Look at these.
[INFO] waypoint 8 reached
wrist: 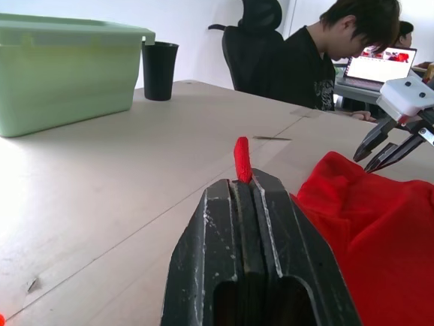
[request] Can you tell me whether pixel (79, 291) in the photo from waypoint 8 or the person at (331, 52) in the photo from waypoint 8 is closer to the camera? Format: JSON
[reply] {"value": "pixel (79, 291) in the photo from waypoint 8"}
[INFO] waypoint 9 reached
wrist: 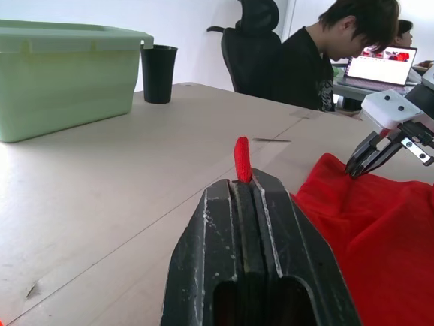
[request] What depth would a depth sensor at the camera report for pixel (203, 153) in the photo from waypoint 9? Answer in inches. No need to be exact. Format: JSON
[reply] {"value_in": 16}
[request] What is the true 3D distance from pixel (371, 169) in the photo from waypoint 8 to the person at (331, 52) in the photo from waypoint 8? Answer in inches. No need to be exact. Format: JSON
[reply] {"value_in": 30}
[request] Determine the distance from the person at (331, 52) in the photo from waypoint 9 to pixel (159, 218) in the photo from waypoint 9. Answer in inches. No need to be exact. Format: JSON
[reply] {"value_in": 37}
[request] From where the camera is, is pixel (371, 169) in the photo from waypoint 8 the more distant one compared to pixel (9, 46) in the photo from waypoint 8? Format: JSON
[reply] {"value": true}
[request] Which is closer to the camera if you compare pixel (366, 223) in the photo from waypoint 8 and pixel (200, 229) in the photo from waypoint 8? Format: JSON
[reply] {"value": "pixel (200, 229) in the photo from waypoint 8"}
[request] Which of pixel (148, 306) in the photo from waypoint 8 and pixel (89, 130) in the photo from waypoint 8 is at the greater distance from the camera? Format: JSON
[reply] {"value": "pixel (89, 130) in the photo from waypoint 8"}
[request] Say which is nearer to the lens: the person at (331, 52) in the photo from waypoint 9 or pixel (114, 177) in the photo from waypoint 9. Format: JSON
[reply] {"value": "pixel (114, 177) in the photo from waypoint 9"}
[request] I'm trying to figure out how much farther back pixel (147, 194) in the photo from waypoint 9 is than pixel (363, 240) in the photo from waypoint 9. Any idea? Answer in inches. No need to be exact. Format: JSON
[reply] {"value_in": 2}
